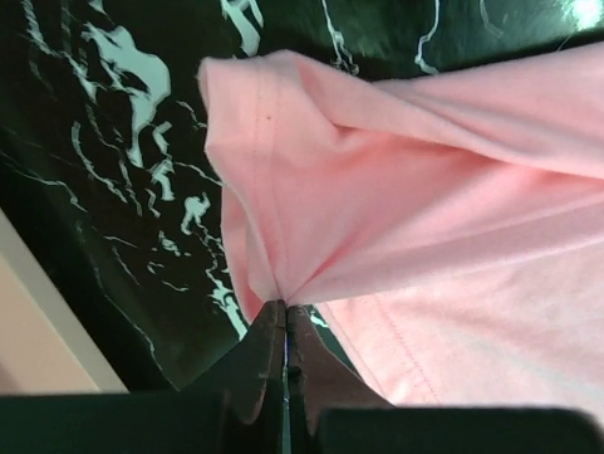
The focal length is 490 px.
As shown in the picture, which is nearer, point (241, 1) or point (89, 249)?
point (241, 1)

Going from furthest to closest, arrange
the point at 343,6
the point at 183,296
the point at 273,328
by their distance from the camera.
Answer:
the point at 183,296
the point at 343,6
the point at 273,328

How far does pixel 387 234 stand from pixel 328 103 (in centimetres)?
5.1

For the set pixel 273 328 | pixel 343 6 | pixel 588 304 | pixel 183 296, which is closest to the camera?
pixel 273 328

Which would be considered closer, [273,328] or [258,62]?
[273,328]

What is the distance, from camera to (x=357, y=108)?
0.172 metres

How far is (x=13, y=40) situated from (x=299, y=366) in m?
0.199

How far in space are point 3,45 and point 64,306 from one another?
0.124 metres

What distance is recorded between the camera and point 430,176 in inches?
6.98

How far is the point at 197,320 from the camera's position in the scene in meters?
0.251

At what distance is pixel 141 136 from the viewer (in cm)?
21.3

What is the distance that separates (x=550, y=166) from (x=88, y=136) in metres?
0.189

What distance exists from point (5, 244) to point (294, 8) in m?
0.171

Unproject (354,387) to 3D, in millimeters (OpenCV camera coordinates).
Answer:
(9, 27, 82)

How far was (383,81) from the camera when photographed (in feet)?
0.588

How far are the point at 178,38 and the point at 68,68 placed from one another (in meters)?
0.054

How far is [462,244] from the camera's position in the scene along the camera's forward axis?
0.594 ft

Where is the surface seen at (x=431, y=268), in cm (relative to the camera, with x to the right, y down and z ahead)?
(4.8, 1.5, 18.2)

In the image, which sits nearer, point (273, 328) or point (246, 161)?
point (273, 328)

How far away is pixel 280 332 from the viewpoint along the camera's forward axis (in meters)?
0.114

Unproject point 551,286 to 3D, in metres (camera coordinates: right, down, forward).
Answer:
(0.100, 0.024, 0.195)

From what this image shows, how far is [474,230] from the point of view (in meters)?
0.181

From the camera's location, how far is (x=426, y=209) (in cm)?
17.6
